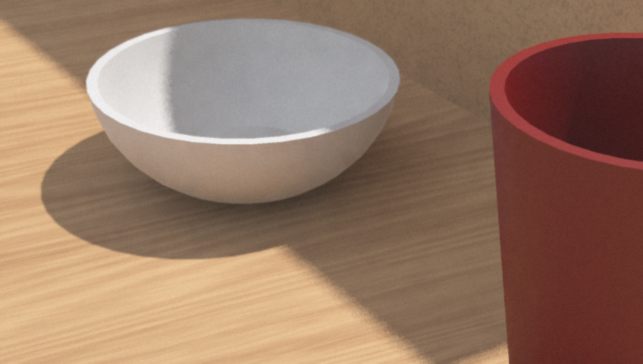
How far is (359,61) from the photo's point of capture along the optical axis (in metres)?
0.418

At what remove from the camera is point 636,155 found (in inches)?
11.96

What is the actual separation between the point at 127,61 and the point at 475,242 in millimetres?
121

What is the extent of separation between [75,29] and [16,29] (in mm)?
22

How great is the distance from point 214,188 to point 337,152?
0.035 m

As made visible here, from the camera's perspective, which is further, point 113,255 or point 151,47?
point 151,47

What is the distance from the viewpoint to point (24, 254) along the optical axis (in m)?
0.367

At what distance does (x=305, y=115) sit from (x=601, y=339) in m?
0.180

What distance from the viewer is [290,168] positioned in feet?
1.199

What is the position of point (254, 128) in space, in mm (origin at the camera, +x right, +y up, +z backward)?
(-21, 17, -427)

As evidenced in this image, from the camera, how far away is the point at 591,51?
11.61 inches

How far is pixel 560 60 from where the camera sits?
0.959ft

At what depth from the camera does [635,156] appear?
304mm

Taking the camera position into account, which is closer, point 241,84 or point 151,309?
point 151,309

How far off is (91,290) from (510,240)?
125 mm

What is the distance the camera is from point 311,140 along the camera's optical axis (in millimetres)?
361

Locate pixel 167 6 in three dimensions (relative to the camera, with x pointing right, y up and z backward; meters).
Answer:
(-0.060, 0.068, -0.533)

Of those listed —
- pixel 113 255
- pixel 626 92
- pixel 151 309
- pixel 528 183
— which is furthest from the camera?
pixel 113 255

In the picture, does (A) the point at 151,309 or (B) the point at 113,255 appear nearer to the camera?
(A) the point at 151,309

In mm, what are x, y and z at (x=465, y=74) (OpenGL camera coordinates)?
(47, 35, -444)

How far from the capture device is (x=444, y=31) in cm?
44.8

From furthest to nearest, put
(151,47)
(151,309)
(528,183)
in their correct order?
(151,47) → (151,309) → (528,183)

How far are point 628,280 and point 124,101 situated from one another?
198 millimetres
